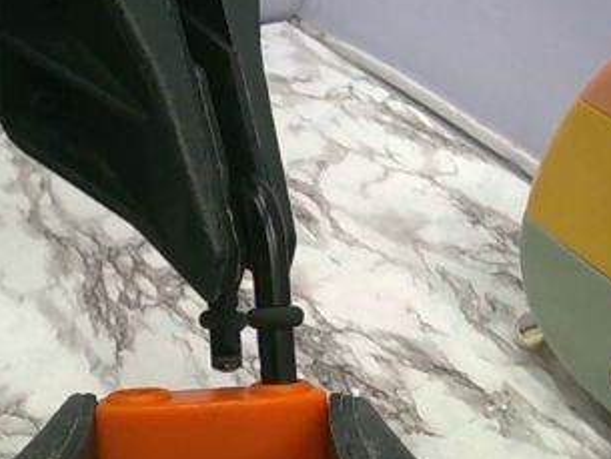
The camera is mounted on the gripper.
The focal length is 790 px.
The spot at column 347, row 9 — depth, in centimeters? 90.4
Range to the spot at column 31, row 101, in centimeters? 18.8
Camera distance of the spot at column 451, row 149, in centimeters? 74.6
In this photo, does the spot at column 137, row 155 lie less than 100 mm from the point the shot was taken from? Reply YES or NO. NO
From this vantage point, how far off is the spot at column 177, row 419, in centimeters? 13.1
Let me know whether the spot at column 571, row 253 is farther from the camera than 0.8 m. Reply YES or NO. NO
